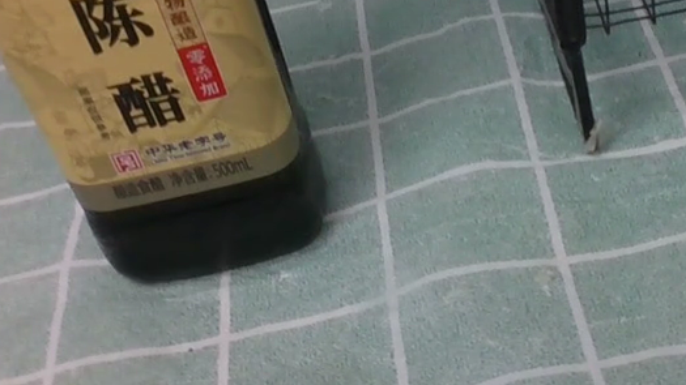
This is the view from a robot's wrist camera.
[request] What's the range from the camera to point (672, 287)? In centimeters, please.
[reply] The camera is 32.4 centimeters from point (672, 287).
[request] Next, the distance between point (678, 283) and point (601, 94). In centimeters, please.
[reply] About 9.2 centimeters, straight-line.
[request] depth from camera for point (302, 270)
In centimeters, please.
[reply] I'd estimate 36.4 centimeters.
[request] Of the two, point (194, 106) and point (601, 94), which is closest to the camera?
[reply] It looks like point (194, 106) is nearer.
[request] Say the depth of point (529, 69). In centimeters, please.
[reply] Maybe 41.4 centimeters.
